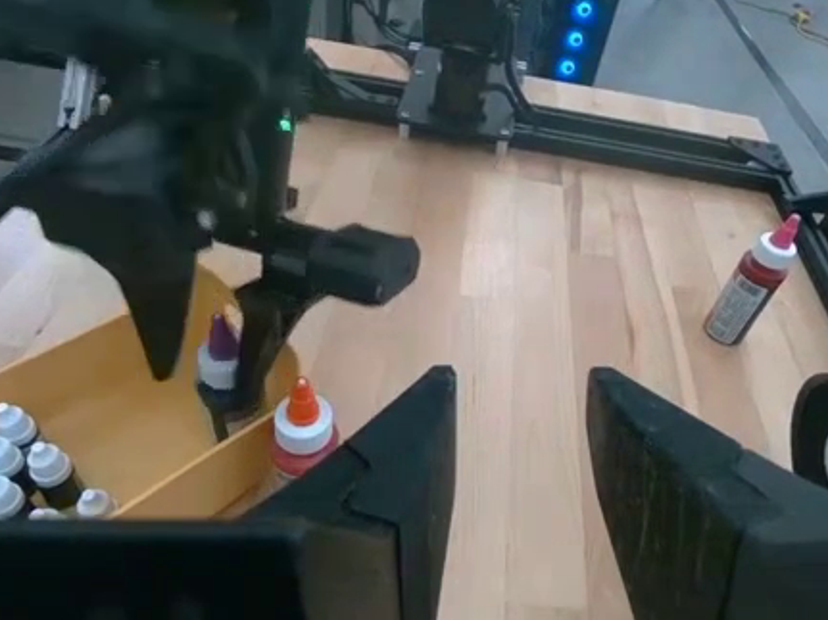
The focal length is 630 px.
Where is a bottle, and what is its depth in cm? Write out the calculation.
Position in the image: (759, 275)
Opposite edges: (715, 340), (798, 215)
Span in pixels = √((798 − 715)² + (340 − 215)²) = 150 px
Physical span ≈ 11.7 cm
Depth = focal length × physical span / span in pixels = 630 × 11.7 / 150 = 49.1 cm
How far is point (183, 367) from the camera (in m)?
0.413
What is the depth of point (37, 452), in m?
0.312
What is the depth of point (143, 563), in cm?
3.5
